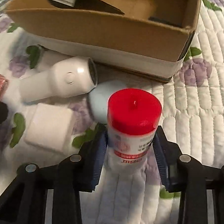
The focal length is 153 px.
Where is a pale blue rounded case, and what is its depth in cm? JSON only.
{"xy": [100, 104], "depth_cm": 16.7}
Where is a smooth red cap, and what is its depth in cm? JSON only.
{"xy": [133, 124], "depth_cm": 8.4}
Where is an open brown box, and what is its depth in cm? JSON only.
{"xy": [90, 28], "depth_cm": 11.8}
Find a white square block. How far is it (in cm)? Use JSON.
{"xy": [48, 129], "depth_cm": 14.3}
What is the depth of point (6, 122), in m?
0.157
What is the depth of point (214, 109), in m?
0.153
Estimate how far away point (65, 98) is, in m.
0.181
